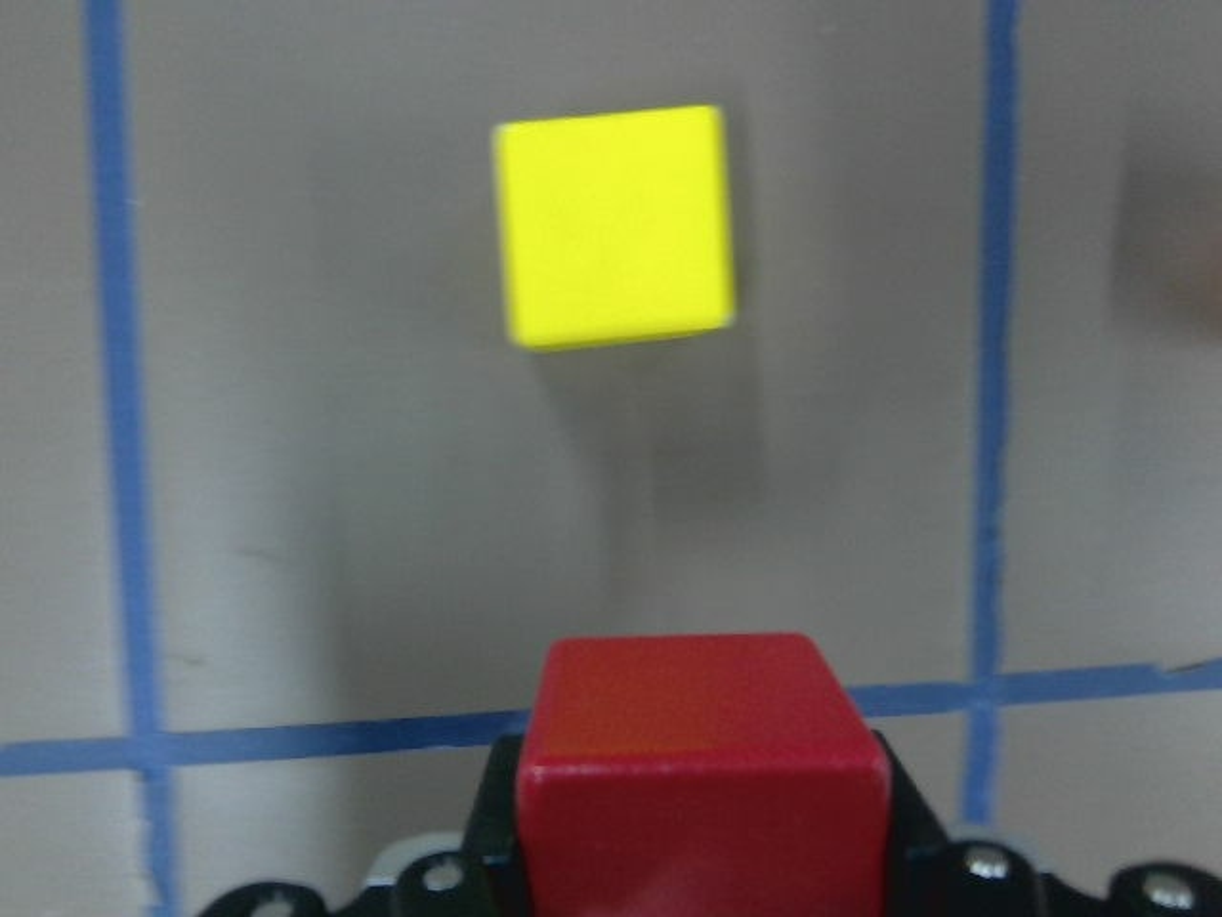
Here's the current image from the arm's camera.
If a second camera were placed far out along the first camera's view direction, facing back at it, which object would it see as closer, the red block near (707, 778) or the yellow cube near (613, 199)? the yellow cube
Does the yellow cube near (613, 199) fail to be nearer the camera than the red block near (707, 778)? yes
